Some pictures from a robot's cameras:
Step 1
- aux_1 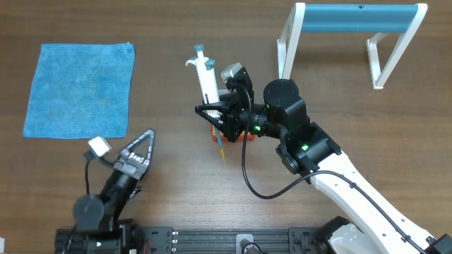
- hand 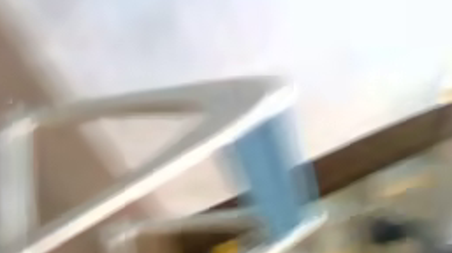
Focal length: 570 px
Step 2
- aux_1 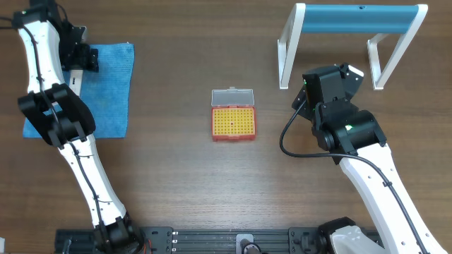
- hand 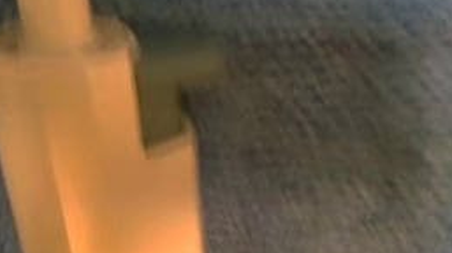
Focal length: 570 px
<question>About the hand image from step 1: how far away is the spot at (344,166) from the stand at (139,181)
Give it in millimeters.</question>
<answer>873</answer>
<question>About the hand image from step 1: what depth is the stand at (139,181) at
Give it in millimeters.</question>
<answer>497</answer>
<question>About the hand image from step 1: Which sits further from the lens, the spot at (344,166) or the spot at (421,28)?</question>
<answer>spot at (344,166)</answer>
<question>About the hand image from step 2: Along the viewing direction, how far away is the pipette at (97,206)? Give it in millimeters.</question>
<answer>97</answer>
